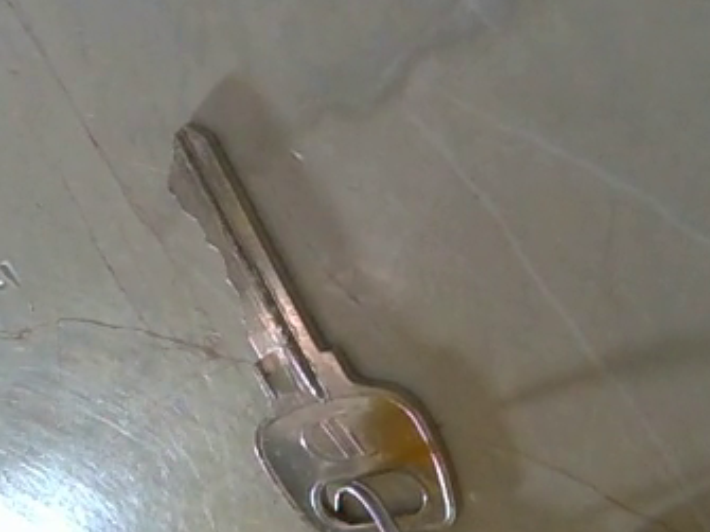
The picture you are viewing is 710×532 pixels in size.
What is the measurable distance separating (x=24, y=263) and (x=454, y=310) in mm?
63

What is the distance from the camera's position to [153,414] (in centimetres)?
11.5

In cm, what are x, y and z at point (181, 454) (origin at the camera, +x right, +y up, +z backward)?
(-2.4, -2.6, -11.6)

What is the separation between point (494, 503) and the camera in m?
0.092

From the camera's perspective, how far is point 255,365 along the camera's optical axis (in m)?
0.101

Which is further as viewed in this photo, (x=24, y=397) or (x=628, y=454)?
(x=24, y=397)

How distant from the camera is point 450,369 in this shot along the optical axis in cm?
8.7

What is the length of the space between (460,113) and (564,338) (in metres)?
0.023

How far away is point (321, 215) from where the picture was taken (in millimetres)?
87

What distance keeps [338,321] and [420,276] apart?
0.041 ft

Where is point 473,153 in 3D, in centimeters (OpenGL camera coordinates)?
(1.1, 1.0, -7.6)

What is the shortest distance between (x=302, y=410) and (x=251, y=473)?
16 millimetres

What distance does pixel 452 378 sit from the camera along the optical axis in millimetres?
87

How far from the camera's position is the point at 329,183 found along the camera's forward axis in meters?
0.085

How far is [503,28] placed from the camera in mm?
70

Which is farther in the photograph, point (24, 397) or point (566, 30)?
point (24, 397)
